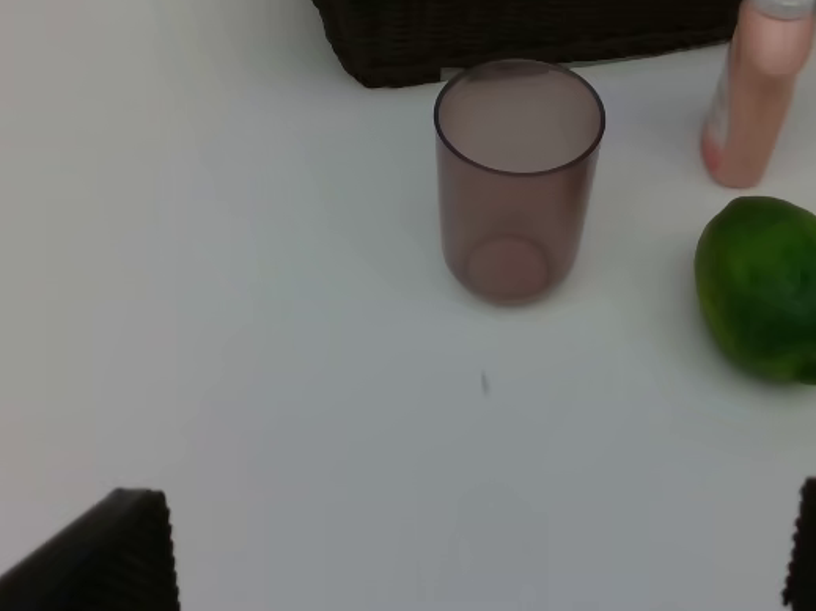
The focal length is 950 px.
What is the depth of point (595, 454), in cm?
41.4
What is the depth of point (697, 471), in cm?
40.8
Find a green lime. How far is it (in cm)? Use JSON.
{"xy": [779, 292], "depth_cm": 40.3}
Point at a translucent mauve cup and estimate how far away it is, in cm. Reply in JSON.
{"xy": [519, 181], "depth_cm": 39.1}
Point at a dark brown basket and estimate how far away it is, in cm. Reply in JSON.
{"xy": [574, 8], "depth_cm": 52.8}
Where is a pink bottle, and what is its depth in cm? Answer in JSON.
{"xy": [761, 69], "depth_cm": 44.8}
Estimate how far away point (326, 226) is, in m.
0.50
